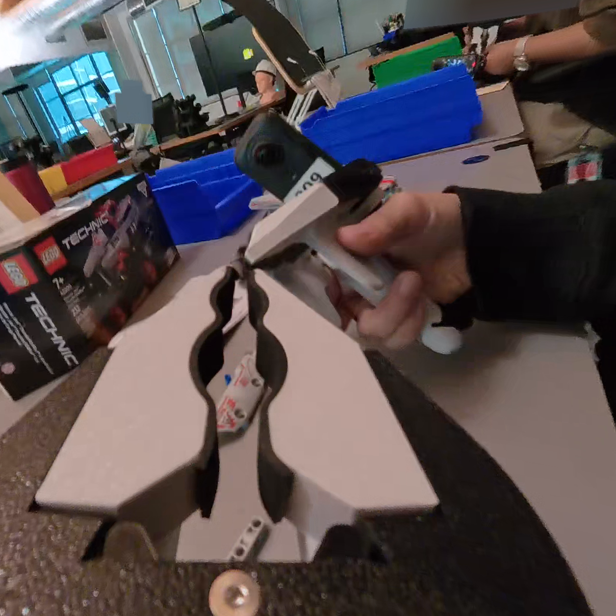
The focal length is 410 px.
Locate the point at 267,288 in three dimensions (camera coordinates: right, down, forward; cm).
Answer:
(-1.4, -0.5, 12.0)

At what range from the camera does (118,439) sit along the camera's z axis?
6.9 cm

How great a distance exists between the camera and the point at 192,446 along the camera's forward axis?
70 millimetres

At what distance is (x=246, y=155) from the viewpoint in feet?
0.967

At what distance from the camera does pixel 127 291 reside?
0.480 m

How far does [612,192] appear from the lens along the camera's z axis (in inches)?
11.07

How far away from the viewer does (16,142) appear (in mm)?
2078

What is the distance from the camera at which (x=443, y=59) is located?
1105mm

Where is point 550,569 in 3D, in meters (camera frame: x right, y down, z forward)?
(0.032, 0.036, 0.063)

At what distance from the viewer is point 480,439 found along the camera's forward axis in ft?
0.785

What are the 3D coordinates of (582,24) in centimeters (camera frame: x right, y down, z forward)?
(53.9, -58.1, 97.6)

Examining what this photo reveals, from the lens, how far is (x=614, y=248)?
0.890ft

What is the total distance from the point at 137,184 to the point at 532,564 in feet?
1.922
